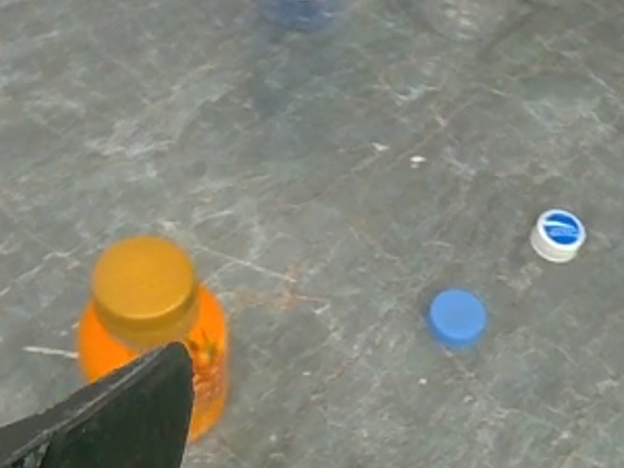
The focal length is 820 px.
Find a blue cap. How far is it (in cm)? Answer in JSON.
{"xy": [457, 315], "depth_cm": 46.0}
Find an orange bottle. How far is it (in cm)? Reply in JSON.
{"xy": [148, 305], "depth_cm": 30.8}
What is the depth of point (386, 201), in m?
0.505
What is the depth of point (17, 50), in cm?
50.9
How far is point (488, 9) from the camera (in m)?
0.588
